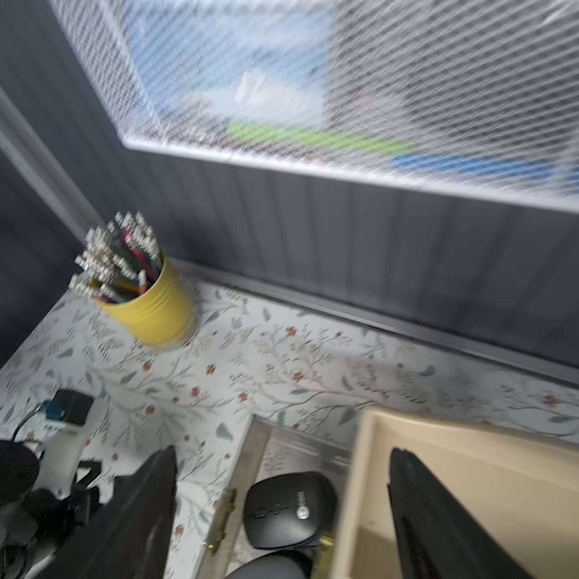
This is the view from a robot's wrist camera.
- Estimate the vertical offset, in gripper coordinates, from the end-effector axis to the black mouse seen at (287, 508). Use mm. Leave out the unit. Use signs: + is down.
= 229
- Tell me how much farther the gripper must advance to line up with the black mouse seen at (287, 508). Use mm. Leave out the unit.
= 125
